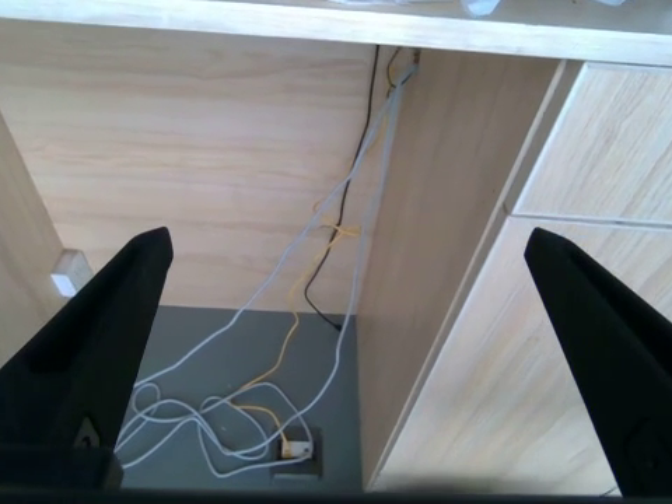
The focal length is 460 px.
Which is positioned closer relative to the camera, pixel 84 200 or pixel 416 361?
pixel 416 361

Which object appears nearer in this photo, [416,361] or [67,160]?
[416,361]

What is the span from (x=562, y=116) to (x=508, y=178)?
0.090m

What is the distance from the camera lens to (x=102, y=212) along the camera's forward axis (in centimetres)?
101.7

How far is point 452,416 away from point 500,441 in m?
0.118

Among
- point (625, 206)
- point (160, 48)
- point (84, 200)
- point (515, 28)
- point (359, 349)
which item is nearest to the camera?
point (515, 28)

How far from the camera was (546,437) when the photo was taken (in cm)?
68.7

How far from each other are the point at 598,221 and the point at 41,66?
0.873m

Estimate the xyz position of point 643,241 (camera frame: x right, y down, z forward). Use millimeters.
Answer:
(249, -8, 389)

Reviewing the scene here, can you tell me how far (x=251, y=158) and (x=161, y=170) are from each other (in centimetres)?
18.8

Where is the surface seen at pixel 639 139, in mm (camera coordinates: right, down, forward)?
(200, -74, 317)

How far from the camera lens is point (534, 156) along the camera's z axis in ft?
1.156

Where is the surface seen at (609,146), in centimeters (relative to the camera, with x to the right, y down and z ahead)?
(18.3, -7.1, 32.1)

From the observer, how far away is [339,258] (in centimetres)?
110.2

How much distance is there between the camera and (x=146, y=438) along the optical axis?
1.028 meters

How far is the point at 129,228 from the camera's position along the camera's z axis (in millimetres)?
1056

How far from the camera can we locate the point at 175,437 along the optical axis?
1033mm

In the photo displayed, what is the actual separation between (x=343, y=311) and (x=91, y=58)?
80.0 centimetres

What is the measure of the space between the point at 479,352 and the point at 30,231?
91.5 centimetres

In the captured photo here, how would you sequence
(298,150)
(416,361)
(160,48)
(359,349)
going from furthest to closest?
1. (359,349)
2. (298,150)
3. (160,48)
4. (416,361)

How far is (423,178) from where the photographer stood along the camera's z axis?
666 mm

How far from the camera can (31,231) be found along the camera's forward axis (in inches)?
37.59
